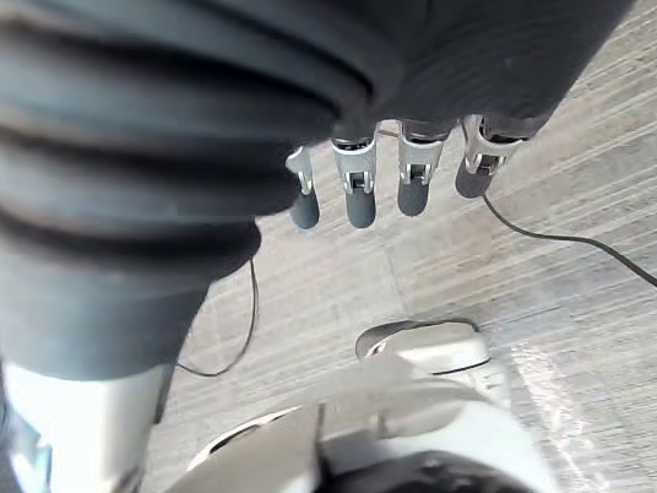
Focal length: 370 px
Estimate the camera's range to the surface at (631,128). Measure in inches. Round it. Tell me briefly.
Depth: 22 inches.
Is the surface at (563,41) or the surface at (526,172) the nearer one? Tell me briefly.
I'd say the surface at (563,41).
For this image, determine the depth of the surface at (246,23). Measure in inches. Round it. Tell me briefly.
2 inches.
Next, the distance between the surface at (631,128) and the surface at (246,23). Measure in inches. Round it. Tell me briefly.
About 28 inches apart.
